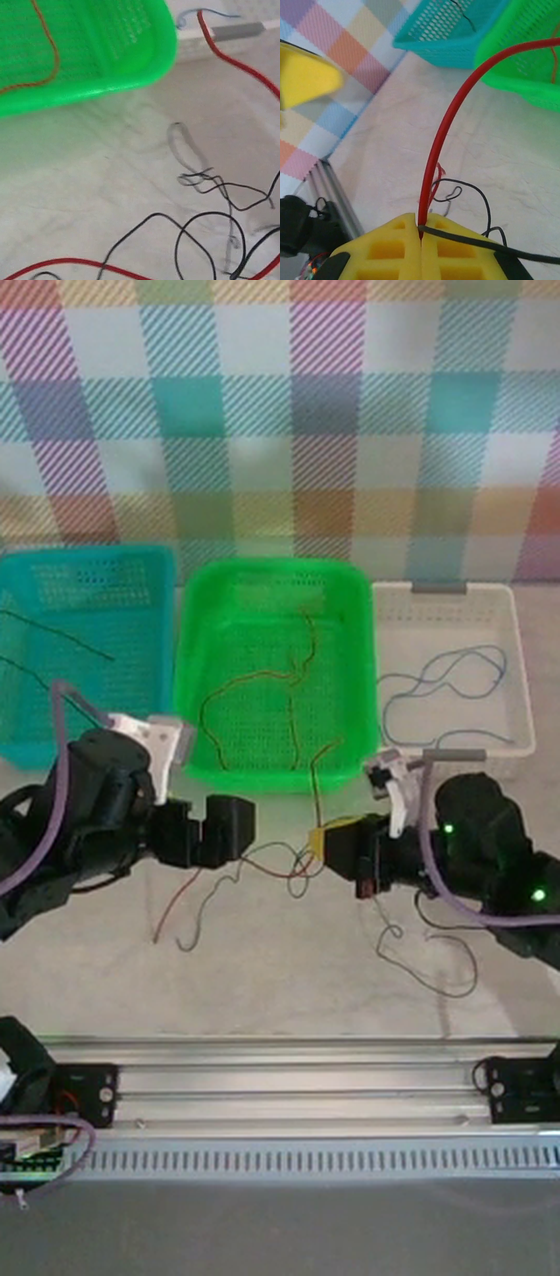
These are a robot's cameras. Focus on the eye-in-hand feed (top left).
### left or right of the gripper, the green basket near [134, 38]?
Right

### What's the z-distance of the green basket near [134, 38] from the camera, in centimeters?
Approx. 35.9 cm

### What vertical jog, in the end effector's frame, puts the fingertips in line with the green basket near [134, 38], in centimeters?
1.4 cm up

